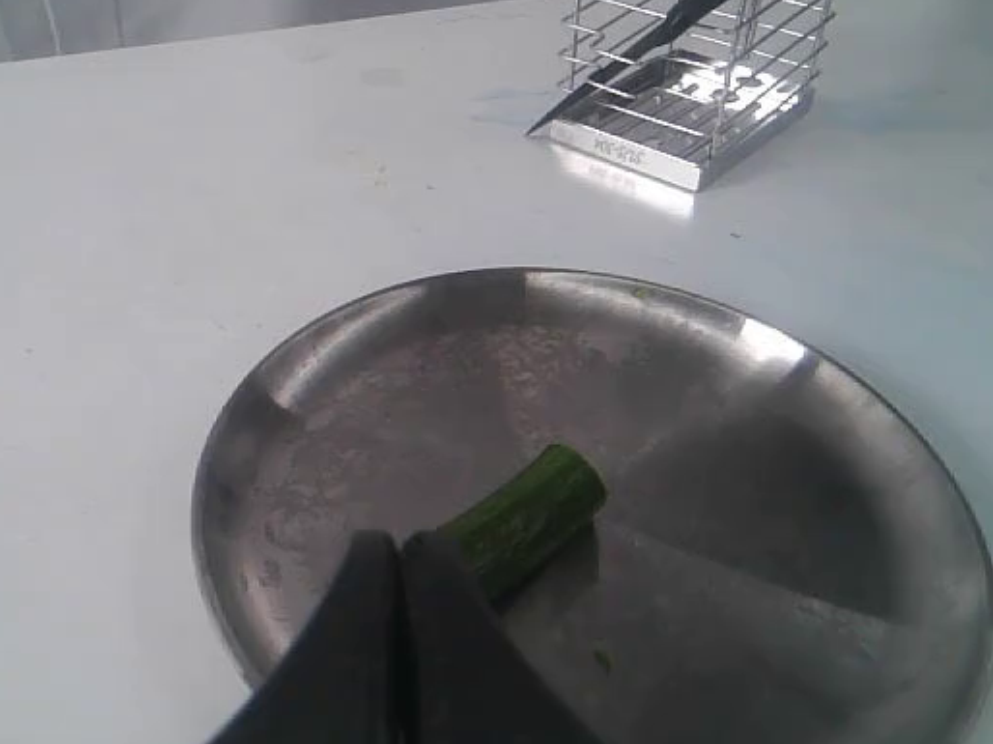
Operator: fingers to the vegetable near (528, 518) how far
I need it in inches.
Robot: 7.4 inches.
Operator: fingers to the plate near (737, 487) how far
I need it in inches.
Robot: 9.8 inches.
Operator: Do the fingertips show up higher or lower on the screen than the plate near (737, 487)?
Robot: Lower.
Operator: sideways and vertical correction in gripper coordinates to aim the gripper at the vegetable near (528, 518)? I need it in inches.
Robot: 1.7 inches right, then 3.3 inches down.
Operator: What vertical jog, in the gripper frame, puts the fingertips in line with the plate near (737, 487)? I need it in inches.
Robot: 3.6 inches down.
